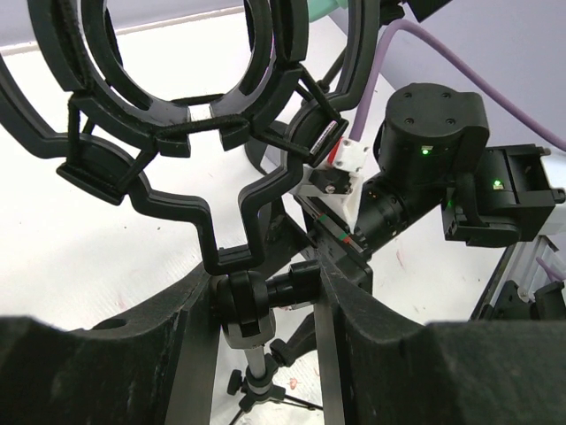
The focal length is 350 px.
depth at pixel (238, 67) = 60.7cm
distant one of pixel (75, 193), pixel (234, 38) = pixel (234, 38)
point-to-point distance pixel (234, 38)–pixel (238, 67) = 7.5cm
far object pixel (134, 91) vs pixel (70, 22) = pixel (134, 91)
distance from camera to pixel (245, 326) = 12.2cm
